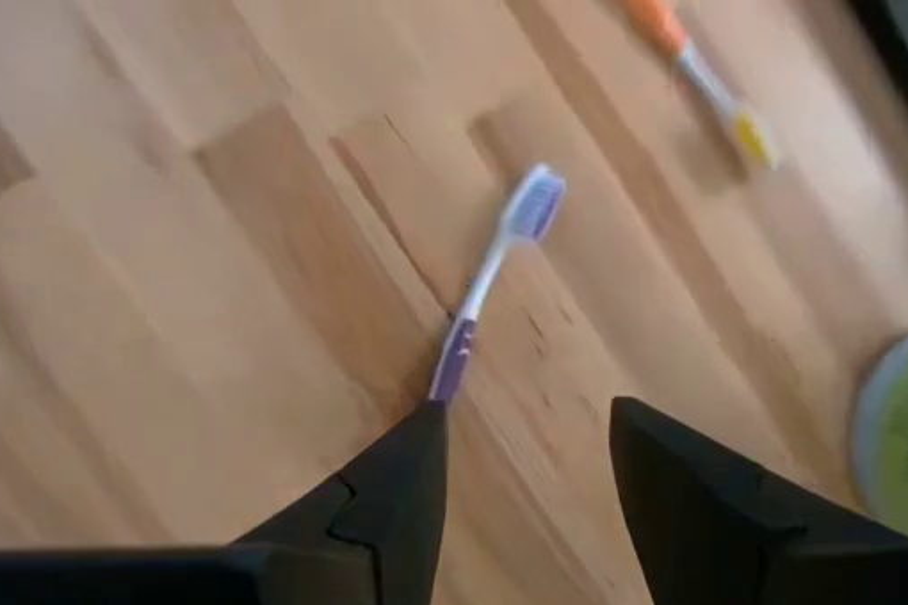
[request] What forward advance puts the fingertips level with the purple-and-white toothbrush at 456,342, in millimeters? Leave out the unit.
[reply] 104
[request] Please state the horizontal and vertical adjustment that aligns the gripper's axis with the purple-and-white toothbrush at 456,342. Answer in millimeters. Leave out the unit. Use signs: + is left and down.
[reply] (21, 28)
